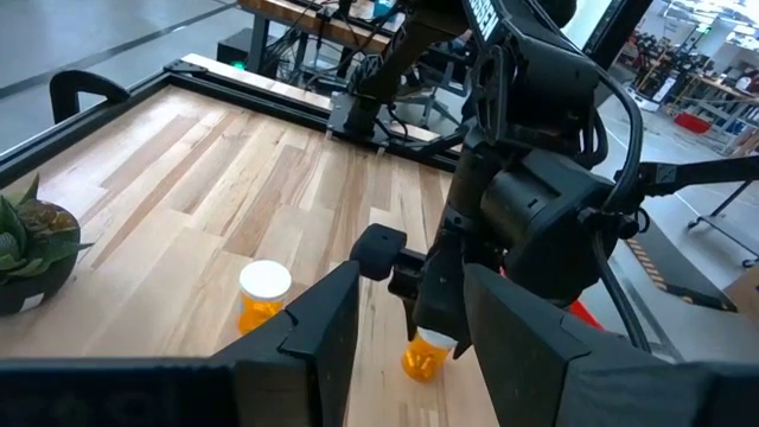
Would a line sliding down from the top of the photo reach the round white cap near x=265, y=274 before the orange bottle near x=431, y=345? Yes.
To grab the orange bottle near x=431, y=345 from the side while staying clear of the round white cap near x=265, y=274, approach from its right or left side, camera's view? Right.
Sweeping sideways from the photo's centre, which direction gets you to the round white cap near x=265, y=274 before you hit the edge, left or right? Left.
